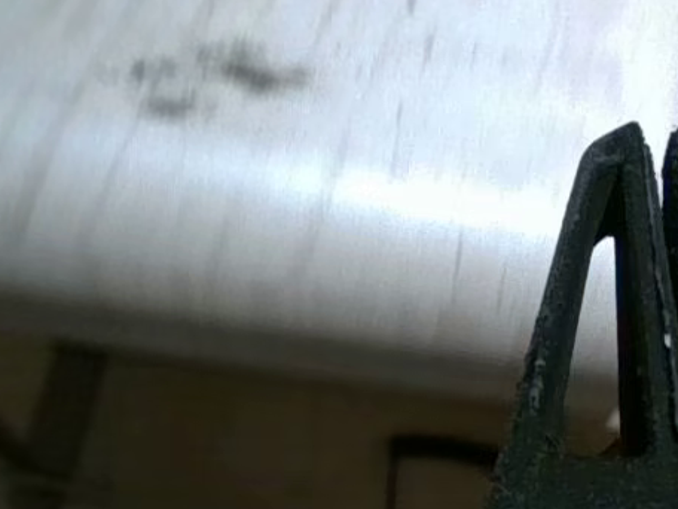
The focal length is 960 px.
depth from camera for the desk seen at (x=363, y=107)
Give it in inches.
11.0 inches
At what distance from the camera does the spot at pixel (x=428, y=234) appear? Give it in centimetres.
26.7 centimetres
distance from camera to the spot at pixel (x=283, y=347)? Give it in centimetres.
28.4 centimetres
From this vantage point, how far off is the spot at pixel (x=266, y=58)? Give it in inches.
11.3 inches
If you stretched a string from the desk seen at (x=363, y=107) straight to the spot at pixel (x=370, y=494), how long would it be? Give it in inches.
29.6 inches
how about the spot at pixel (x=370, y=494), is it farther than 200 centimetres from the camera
No
